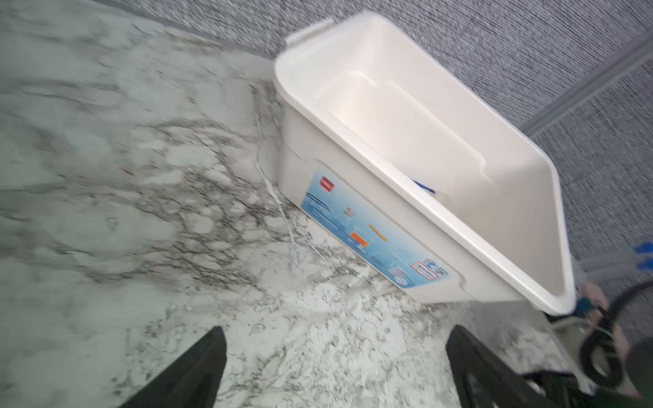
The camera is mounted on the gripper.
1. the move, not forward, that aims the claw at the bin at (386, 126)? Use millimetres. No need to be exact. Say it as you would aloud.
right: eighty-nine millimetres, then up: thirty-three millimetres
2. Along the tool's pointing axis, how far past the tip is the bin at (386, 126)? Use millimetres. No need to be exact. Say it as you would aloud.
three hundred thirty-three millimetres
